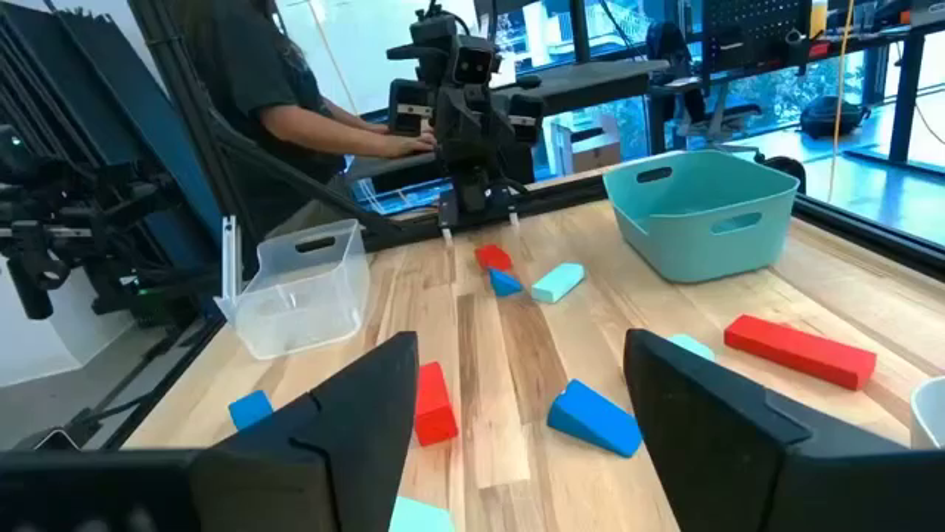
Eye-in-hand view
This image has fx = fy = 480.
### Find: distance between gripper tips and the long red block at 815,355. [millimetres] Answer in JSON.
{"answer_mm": 315}

